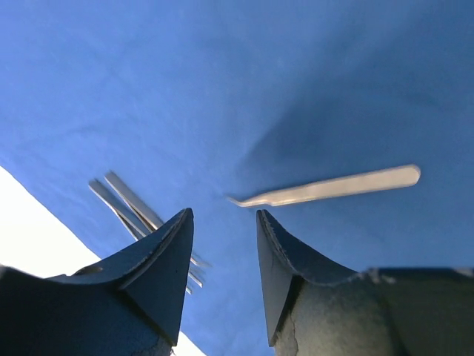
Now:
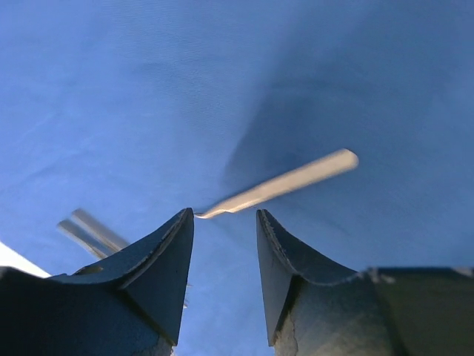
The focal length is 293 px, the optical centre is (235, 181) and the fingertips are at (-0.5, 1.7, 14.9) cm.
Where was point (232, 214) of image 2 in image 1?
[271, 207]
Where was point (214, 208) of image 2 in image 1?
[254, 198]
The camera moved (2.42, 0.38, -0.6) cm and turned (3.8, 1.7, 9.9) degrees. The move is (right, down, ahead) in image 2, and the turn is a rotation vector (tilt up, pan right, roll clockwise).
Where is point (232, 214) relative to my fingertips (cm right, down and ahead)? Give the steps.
Same point in image 1: (271, 207)
Lens distortion: small
Corrected for the turn = (271, 207) rotated by (-3.8, -1.7, -9.9) degrees = (268, 221)
Shift in x = 268 − 232 = 36 px
Pixels from centre = 268 − 235 = 33 px
Depth = (focal length × move right − pixels from centre × move ahead) / shift = (293 × 2.42 − 33 × (-0.6)) / 36 = (709.06 − (-19.8)) / 36 = 728.86 / 36 = 20.2 cm
Right of the camera = (x − centre x) × depth / focal length = (232 − 235) × 20.2 / 293 = -0.2 cm
Down from the camera = (y − centre y) × depth / focal length = (214 − 181) × 20.2 / 293 = 2.3 cm
Offset = (right, down, depth) − fingertips = (-0.2, 2.3, 20.2) − (-0.5, 1.7, 14.9) = (0.3, 0.6, 5.3) cm
Between the fingers? no
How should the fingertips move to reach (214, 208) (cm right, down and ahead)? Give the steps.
Same point in image 1: (254, 198)
Lens distortion: small
Corrected for the turn = (254, 198) rotated by (-3.8, -1.7, -9.9) degrees = (250, 215)
Shift in x = 250 − 214 = 36 px
Pixels from centre = 250 − 235 = 15 px
Depth = (focal length × move right − pixels from centre × move ahead) / shift = (293 × 2.42 − 15 × (-0.6)) / 36 = (709.06 − (-9)) / 36 = 718.06 / 36 = 19.9 cm
Right of the camera = (x − centre x) × depth / focal length = (214 − 235) × 19.9 / 293 = -1.4 cm
Down from the camera = (y − centre y) × depth / focal length = (208 − 181) × 19.9 / 293 = 1.8 cm
Offset = (right, down, depth) − fingertips = (-1.4, 1.8, 19.9) − (-0.5, 1.7, 14.9) = (-0.9, 0.1, 5.0) cm
Between the fingers? no
